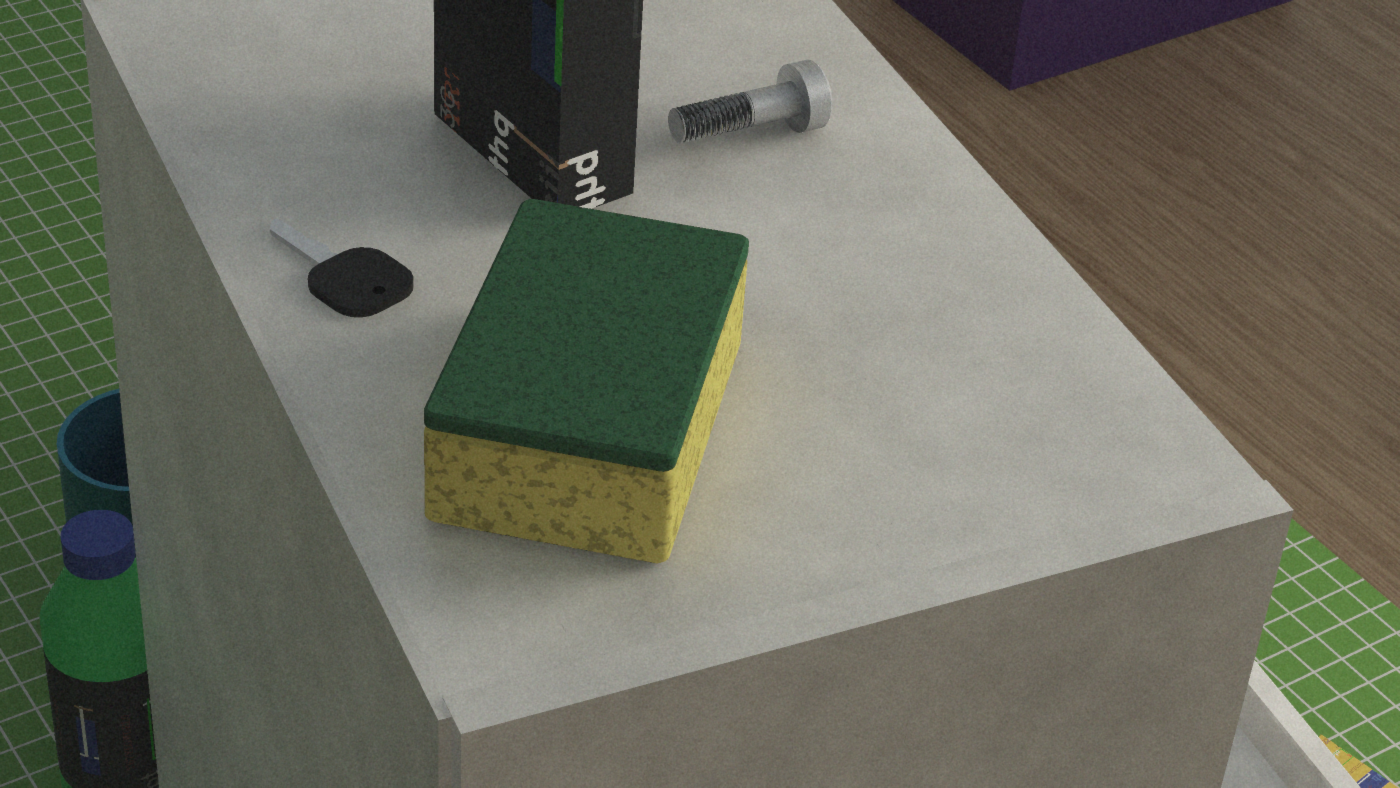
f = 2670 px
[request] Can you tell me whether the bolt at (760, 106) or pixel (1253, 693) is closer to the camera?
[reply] The bolt at (760, 106).
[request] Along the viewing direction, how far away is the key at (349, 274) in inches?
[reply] 31.3 inches.
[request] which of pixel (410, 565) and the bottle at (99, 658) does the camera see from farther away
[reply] The bottle at (99, 658).
